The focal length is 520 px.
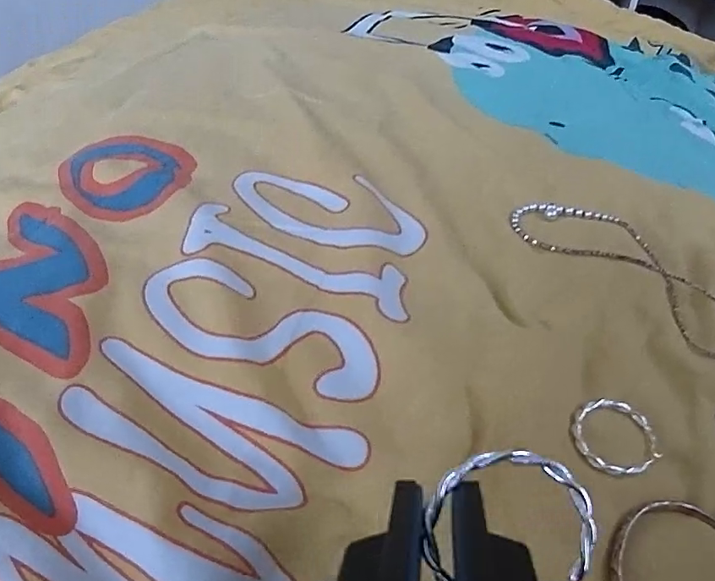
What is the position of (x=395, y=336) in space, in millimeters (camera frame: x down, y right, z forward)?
(19, 16, 217)

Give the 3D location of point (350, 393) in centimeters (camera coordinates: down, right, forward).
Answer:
(3.9, -0.3, 19.4)

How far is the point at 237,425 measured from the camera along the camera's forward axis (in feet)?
0.580

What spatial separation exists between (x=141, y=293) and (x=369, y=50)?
0.363 m

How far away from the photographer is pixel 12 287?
223mm

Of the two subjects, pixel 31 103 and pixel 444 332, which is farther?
pixel 31 103

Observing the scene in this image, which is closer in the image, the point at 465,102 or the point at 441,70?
the point at 465,102

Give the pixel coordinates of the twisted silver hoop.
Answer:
(514, 518)

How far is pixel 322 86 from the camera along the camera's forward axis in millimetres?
396

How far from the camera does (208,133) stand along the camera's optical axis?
0.334 m

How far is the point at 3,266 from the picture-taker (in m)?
0.236

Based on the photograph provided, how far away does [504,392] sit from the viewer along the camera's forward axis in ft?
0.655

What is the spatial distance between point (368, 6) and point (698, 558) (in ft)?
2.391

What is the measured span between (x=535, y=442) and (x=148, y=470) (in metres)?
0.142

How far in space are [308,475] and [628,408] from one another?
0.454 feet

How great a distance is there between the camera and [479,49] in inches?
20.59

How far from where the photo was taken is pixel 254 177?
0.293 m

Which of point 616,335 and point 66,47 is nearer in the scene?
point 616,335
